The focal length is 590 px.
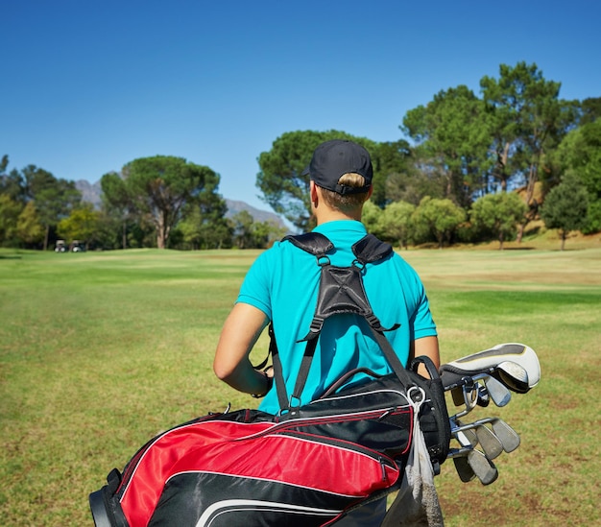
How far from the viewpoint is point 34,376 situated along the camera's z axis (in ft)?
27.1

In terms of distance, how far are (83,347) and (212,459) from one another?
30.9 ft

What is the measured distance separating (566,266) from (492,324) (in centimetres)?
2458

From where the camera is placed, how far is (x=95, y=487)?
15.3 ft

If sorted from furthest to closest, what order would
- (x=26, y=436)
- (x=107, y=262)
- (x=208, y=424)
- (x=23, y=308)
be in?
(x=107, y=262) > (x=23, y=308) > (x=26, y=436) > (x=208, y=424)

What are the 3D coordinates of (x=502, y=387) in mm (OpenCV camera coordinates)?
(698, 428, 2041)

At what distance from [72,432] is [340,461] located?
4.94m

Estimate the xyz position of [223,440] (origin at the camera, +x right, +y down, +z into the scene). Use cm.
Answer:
(-25, 57, 190)

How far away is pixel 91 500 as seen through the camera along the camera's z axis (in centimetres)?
186

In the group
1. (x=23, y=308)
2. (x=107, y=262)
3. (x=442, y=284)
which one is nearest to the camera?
(x=23, y=308)

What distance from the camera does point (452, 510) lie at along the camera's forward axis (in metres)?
4.32

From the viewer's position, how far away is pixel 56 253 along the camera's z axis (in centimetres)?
7212

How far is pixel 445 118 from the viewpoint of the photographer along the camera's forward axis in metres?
78.6

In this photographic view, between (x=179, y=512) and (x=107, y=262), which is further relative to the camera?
(x=107, y=262)

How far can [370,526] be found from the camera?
2.26 m

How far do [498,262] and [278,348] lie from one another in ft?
130

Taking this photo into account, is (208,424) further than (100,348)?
No

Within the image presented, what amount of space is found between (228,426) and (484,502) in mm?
3199

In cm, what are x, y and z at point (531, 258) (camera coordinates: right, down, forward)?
(1678, -35, 4297)

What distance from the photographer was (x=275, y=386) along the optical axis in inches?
87.0

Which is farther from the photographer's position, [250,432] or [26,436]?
[26,436]

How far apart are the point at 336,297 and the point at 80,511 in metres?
3.28

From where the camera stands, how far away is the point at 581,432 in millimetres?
5953
